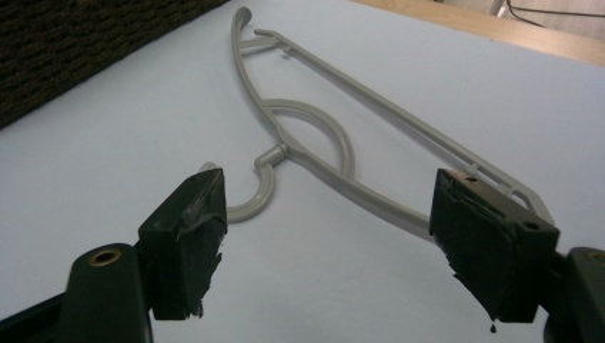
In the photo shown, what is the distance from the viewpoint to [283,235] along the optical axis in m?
0.22

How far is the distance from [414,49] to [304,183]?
0.22 m

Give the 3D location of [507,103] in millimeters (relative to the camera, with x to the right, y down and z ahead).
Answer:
(194, -64, 291)

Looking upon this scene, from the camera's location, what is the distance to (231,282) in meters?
0.20

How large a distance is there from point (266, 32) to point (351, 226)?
0.28 metres

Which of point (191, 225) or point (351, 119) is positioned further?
point (351, 119)

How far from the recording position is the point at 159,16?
0.37 metres

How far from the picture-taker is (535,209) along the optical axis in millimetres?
222

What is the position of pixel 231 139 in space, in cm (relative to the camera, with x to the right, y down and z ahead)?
(-6.3, -2.9, 27.9)

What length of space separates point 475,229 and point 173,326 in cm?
18.4

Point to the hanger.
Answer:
(321, 135)

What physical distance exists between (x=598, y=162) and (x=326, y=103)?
229mm

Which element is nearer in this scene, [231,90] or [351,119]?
[351,119]

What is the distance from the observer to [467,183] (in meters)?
0.09

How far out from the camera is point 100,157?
27.3 centimetres

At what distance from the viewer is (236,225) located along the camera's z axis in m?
0.23

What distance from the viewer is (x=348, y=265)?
0.21 meters

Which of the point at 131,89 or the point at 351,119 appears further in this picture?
the point at 131,89
